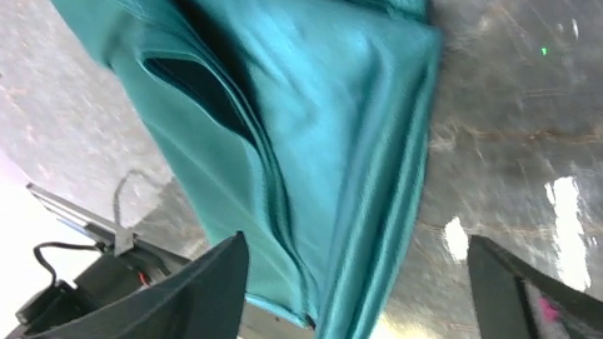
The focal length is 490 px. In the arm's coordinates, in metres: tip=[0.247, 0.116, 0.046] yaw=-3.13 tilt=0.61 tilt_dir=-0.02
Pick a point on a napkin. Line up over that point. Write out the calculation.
Napkin: pixel (278, 91)
Going straight down, the gripper lands at: (409, 185)
Gap right in the image ~ -0.055 m
Gap up in the image ~ 0.016 m
Image right, in the arm's axes = (cos(yaw), sin(yaw)) = (cos(-3.13), sin(-3.13)) = (-1.000, -0.012)
Image up, in the arm's axes = (-sin(yaw), cos(yaw)) = (0.012, -1.000)
Move = gap right * image right + gap up * image up = -0.055 * (-1.000, -0.012) + 0.016 * (0.012, -1.000) = (0.055, -0.015) m
Goal = tip + move = (0.247, 0.116) + (0.055, -0.015) = (0.302, 0.101) m
Distance to move = sqrt(0.055**2 + (-0.015)**2) = 0.057 m
Already lined up (within 0.02 m)? 0.057 >= 0.02, so no
